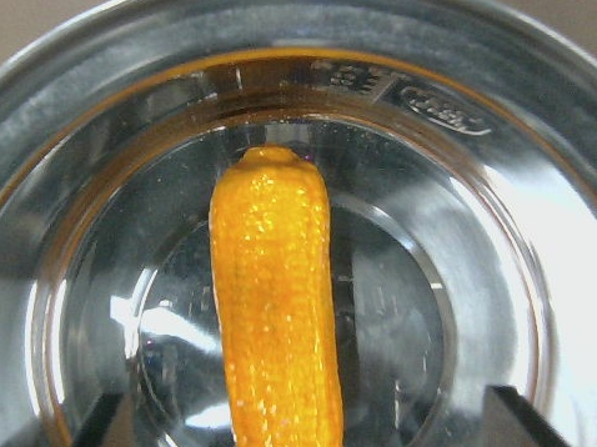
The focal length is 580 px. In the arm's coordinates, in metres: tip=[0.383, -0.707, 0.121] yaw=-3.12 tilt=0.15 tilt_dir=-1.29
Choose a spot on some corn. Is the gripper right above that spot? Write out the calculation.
Corn: at (270, 206)
Spot straight below the gripper: (299, 363)
Error right in the picture ~ -0.009 m
Error up in the picture ~ 0.056 m
Picture right, in the arm's axes = (cos(yaw), sin(yaw)) = (cos(-3.12), sin(-3.12)) = (-1.000, -0.022)
Picture up, in the arm's axes = (-sin(yaw), cos(yaw)) = (0.022, -1.000)
Move = error right * picture right + error up * picture up = -0.009 * (-1.000, -0.022) + 0.056 * (0.022, -1.000) = (0.010, -0.056) m
Target = tip + move = (0.383, -0.707) + (0.010, -0.056) = (0.393, -0.763) m
Distance to move = sqrt(0.010**2 + (-0.056)**2) = 0.057 m
Lined up (within 0.02 m)? 0.057 >= 0.02, so no
